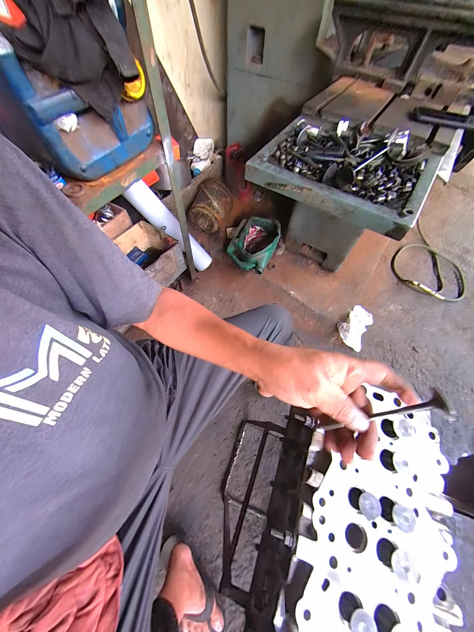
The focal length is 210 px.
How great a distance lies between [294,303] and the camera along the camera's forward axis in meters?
1.034

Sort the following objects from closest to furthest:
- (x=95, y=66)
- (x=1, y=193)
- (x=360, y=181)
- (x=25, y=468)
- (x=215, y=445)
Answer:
(x=1, y=193)
(x=25, y=468)
(x=95, y=66)
(x=360, y=181)
(x=215, y=445)

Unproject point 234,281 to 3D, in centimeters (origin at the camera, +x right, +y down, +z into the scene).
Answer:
(-1.1, -18.2, 108.4)

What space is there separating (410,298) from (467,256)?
0.610 m

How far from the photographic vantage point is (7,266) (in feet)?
0.539

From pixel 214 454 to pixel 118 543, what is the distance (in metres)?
0.488

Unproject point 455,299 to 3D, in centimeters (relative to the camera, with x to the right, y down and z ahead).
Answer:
(117.7, -8.8, 112.5)

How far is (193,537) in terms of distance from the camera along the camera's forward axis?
2.124 feet

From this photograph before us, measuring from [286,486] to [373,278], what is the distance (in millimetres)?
1143

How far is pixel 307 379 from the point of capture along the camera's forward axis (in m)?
0.191

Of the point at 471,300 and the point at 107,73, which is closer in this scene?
the point at 107,73

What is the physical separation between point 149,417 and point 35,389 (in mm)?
149

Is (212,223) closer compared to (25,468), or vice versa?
(25,468)

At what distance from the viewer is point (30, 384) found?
0.182 meters

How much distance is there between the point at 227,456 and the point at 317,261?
974 millimetres

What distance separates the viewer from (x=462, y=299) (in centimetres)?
112.6

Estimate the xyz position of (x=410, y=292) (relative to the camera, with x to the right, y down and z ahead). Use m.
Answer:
(0.944, -0.127, 1.136)

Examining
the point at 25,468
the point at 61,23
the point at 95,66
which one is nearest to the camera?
the point at 25,468

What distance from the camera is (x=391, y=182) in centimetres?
47.8

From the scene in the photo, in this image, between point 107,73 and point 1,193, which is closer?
point 1,193

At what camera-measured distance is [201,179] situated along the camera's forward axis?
1213mm

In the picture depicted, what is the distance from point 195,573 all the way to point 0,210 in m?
0.858

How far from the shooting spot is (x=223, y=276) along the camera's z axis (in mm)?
1100
